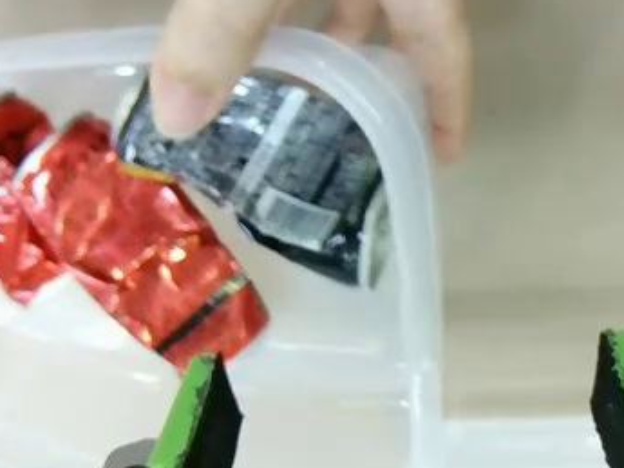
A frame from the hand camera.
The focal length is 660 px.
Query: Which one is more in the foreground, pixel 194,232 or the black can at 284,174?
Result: black can at 284,174
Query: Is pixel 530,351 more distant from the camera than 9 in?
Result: yes
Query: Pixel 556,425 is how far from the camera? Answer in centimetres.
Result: 41.2
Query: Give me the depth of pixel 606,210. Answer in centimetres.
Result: 34.5
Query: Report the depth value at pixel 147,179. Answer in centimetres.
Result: 26.2
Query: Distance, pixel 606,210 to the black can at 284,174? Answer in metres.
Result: 0.215
